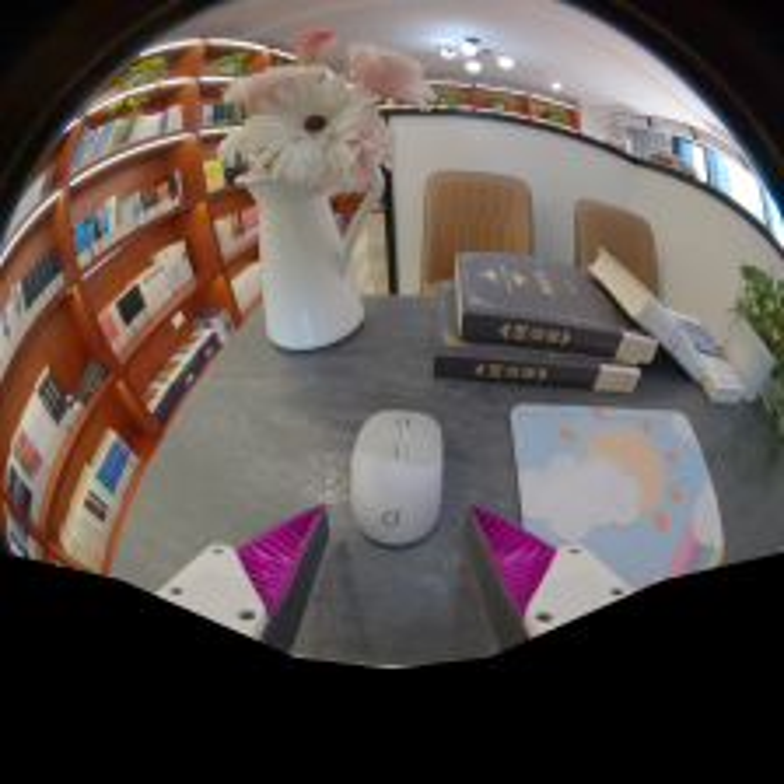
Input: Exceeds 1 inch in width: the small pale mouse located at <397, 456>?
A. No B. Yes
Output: B. Yes
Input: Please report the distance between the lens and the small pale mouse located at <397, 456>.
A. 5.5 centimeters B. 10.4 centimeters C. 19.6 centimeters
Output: C. 19.6 centimeters
